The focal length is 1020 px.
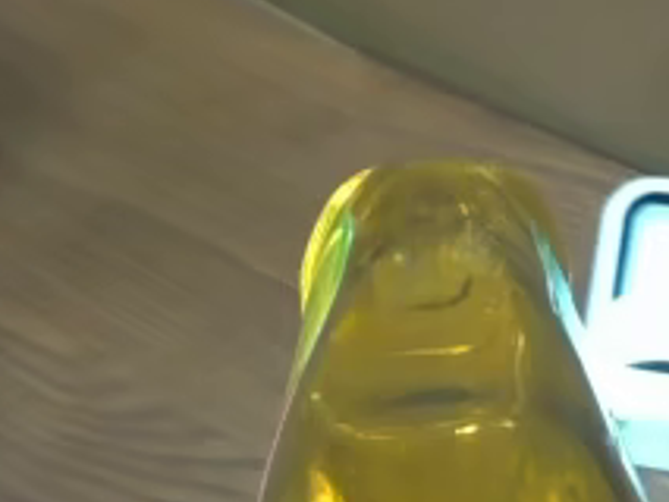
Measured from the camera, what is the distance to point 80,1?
2.550 feet

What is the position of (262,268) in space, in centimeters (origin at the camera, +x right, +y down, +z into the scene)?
(-3.9, 0.9, 60.7)

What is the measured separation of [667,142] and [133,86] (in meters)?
0.36

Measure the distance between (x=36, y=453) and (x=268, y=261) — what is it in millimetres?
159

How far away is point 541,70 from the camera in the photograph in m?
0.57

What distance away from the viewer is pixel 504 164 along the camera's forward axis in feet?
1.97

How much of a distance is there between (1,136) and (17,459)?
239 mm

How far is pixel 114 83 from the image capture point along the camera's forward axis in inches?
28.41

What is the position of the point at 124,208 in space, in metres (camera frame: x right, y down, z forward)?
(-0.126, -0.027, 0.656)

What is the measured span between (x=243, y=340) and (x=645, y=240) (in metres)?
0.24

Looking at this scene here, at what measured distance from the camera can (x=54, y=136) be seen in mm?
705

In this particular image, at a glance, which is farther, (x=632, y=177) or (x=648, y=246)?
(x=632, y=177)

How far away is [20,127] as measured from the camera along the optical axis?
715 mm

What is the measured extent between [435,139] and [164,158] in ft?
0.57

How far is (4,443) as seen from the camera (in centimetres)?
58.3

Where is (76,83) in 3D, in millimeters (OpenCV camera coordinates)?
(-173, -116, 730)

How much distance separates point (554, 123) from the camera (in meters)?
0.61

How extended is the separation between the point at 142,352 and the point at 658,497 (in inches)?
11.45

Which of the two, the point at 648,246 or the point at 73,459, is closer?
the point at 648,246

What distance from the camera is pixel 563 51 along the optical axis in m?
0.55
